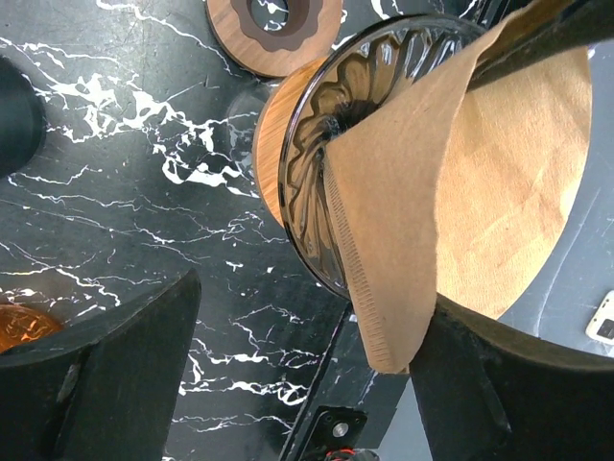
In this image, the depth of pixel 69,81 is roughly 10.3 inches.
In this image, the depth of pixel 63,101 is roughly 10.4 inches.
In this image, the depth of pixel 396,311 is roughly 4.5 inches.
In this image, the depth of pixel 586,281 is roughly 21.0 inches.
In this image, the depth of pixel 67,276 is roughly 11.8 inches.
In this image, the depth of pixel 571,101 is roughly 5.1 inches.
